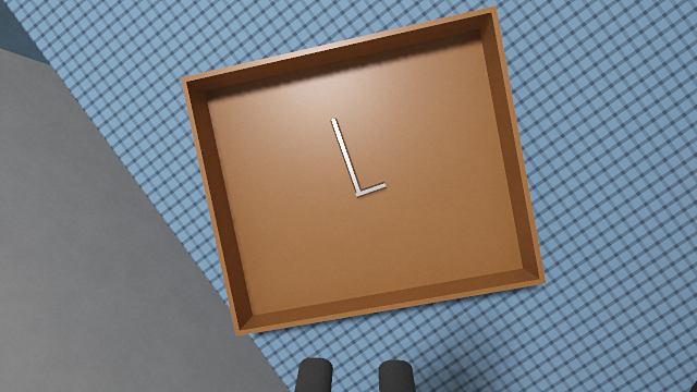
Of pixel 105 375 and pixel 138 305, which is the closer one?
pixel 105 375

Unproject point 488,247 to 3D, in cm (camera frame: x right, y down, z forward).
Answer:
(14.4, 5.3, 40.0)

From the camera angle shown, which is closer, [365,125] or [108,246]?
[365,125]

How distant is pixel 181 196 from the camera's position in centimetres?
42.4

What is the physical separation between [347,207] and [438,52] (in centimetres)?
18.2

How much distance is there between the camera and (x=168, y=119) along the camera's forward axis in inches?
16.53

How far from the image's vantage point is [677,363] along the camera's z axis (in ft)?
1.30

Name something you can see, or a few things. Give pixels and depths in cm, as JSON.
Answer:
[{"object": "tray", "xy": [394, 133], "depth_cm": 40.1}, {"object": "hex key", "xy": [351, 166], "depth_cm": 39.9}]

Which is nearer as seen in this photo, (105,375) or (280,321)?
(280,321)

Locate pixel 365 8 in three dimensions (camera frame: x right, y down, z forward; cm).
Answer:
(1.7, -19.2, 39.9)

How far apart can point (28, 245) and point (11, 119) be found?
318mm

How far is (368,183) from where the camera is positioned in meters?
0.41

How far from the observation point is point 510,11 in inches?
15.31

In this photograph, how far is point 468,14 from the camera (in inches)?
13.76

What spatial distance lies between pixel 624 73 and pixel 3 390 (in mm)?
790

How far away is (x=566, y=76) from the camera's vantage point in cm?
38.9

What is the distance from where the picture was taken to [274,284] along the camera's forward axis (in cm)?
41.9

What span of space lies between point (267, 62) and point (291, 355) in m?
0.30
